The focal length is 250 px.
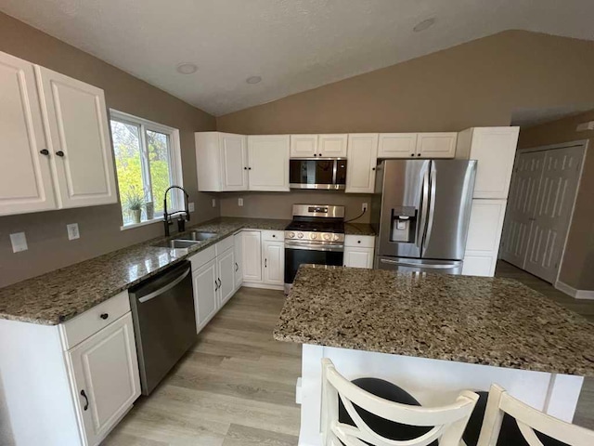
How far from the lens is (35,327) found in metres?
1.19

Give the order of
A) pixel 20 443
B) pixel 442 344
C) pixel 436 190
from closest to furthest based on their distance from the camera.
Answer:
1. pixel 442 344
2. pixel 20 443
3. pixel 436 190

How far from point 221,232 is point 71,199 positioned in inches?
58.8

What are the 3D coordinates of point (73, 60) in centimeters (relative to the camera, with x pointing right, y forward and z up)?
(-155, 176, 112)

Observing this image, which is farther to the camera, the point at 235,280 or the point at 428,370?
the point at 235,280

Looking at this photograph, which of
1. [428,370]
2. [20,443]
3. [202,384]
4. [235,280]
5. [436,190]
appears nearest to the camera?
[428,370]

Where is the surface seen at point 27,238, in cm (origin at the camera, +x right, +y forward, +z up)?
(-165, 155, -9)

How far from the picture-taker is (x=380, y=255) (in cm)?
285

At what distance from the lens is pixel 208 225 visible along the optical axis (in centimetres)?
335

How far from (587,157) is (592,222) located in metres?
0.85

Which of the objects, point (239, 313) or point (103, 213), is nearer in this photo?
point (103, 213)

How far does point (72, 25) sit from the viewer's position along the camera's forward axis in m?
1.59

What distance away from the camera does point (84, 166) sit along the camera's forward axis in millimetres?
1567

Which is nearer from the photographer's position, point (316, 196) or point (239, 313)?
point (239, 313)

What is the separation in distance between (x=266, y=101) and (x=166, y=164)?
1.66 meters

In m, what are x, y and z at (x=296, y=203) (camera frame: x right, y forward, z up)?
(-0.01, 3.81, 0.29)

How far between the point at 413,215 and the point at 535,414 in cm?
219

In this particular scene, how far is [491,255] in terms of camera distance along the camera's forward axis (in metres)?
2.86

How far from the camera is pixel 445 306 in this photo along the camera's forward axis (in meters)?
1.26

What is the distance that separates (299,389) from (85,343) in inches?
43.6

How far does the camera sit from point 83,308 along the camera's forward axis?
124cm

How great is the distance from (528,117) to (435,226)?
2.53 metres

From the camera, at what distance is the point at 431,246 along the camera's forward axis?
8.87ft
